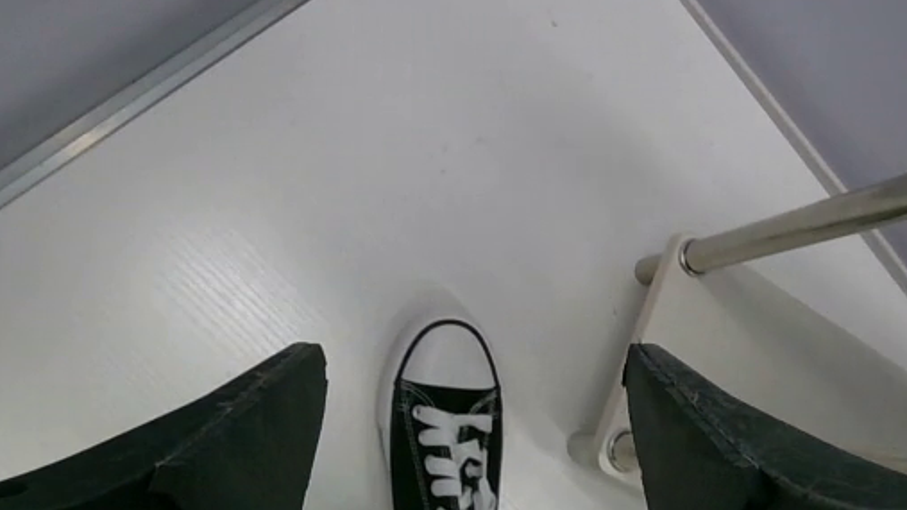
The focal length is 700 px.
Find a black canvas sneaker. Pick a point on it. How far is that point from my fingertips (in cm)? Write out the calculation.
Where the fingertips would meet: pixel (475, 356), depth ≈ 14.9 cm
Black canvas sneaker: pixel (444, 394), depth ≈ 47.2 cm
Ahead = object depth − fingertip depth = 47.2 − 14.9 = 32.3 cm
Right of the fingertips ≈ -3.3 cm
Down from the fingertips ≈ 6.1 cm
Total distance = √(ahead² + right² + down²) = √(32.3² + (-3.3)² + 6.1²) = 33.0 cm
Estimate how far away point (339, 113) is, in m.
0.52
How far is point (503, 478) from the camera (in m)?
0.52
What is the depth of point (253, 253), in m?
0.48
